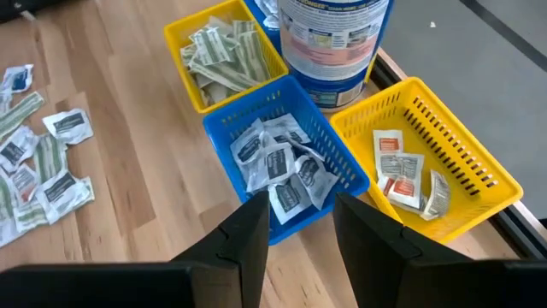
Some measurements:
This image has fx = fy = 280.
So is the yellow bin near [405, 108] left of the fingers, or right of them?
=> right
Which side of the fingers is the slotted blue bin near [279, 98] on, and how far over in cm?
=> left 0.9
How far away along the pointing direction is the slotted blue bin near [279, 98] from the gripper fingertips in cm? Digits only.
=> 23.5
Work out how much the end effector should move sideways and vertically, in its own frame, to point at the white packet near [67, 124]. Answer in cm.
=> left 30.0 and down 3.8
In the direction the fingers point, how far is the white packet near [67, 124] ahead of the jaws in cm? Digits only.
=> 26.6
